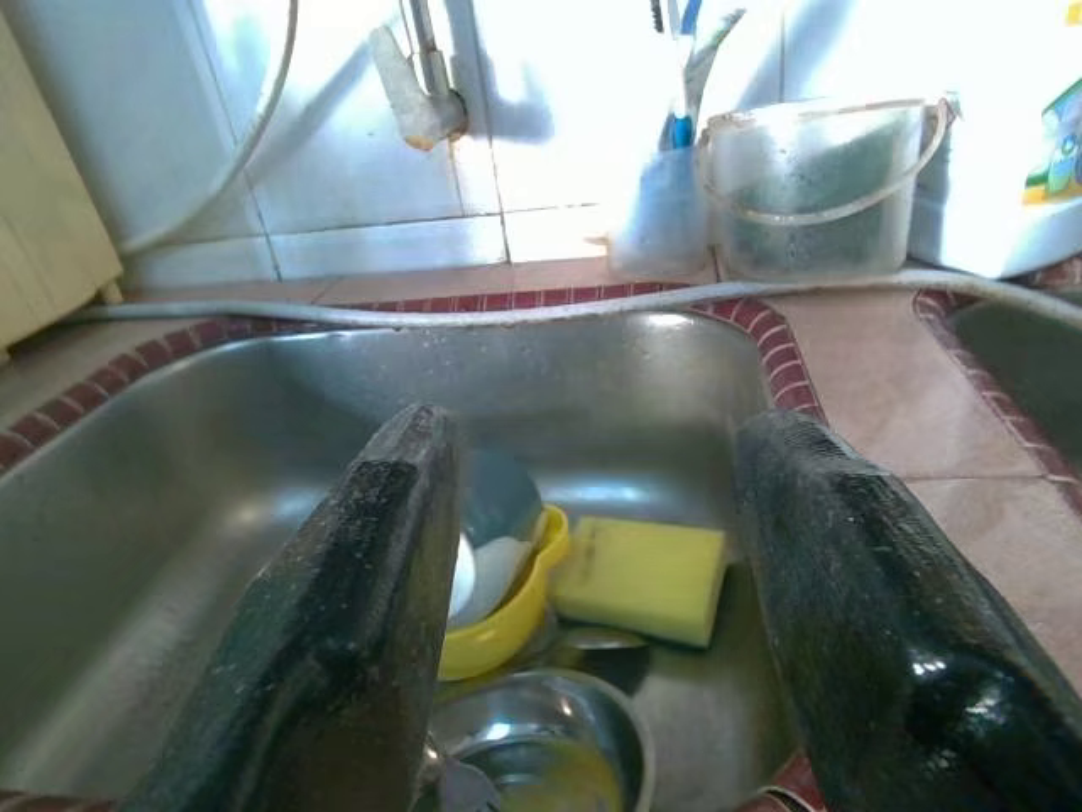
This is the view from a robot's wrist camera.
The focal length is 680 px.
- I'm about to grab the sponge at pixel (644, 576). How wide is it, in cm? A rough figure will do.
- 9 cm
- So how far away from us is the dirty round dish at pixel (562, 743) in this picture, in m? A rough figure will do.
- 0.32 m
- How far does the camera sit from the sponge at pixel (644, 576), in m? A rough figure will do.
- 0.39 m
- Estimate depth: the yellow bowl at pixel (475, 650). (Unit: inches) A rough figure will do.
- 14 in
